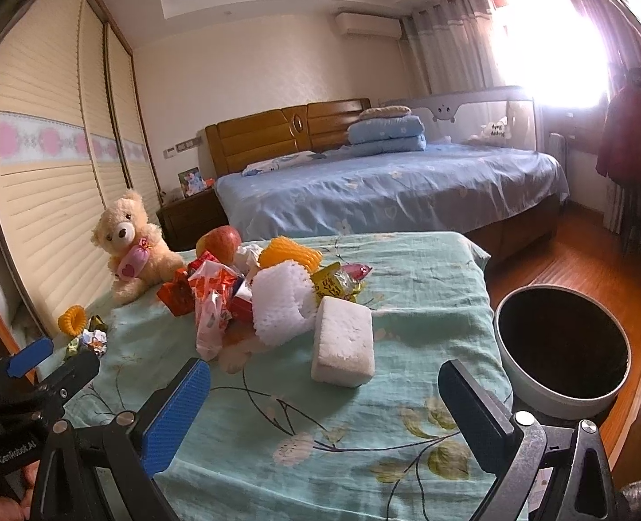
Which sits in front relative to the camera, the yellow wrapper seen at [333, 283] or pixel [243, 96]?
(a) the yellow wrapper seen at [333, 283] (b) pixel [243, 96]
a
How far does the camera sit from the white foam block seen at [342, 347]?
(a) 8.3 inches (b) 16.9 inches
a
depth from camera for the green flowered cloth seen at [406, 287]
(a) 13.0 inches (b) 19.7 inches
a
